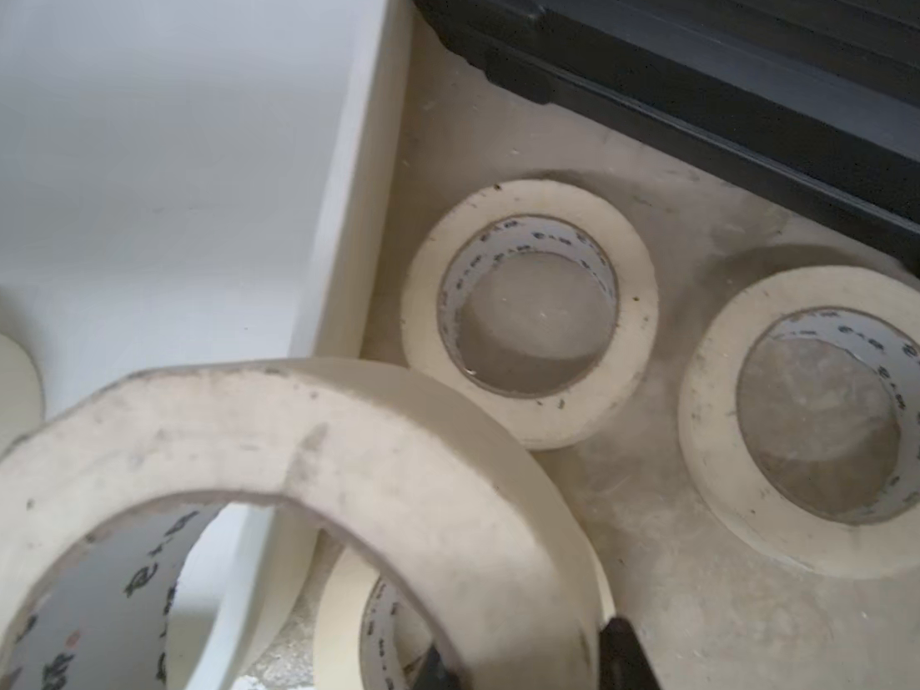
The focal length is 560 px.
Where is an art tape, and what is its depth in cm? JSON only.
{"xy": [513, 218], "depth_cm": 26.1}
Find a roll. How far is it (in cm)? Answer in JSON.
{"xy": [836, 304], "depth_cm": 23.6}
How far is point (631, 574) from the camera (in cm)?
24.8
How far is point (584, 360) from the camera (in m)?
0.276
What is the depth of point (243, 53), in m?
0.344
